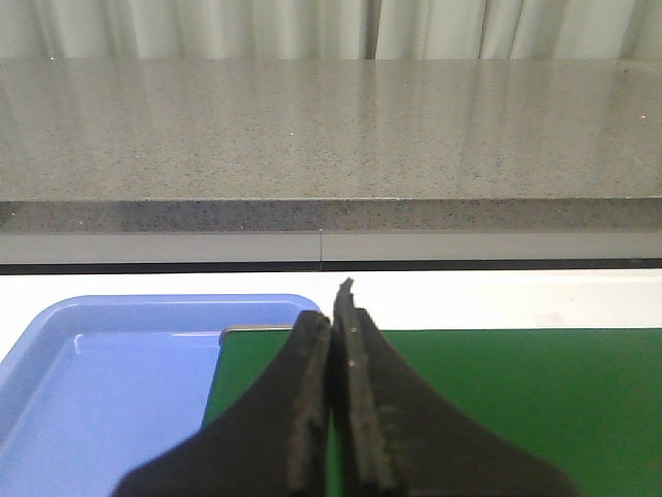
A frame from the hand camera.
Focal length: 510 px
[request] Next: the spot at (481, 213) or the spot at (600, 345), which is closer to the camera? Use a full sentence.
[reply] Of the two, the spot at (481, 213) and the spot at (600, 345), the one nearest the camera is the spot at (600, 345).
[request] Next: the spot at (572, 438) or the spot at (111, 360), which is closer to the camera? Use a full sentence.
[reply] Of the two, the spot at (572, 438) and the spot at (111, 360), the one nearest the camera is the spot at (572, 438).
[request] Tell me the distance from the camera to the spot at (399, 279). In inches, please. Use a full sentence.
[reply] The picture puts the spot at (399, 279) at a depth of 22.6 inches.
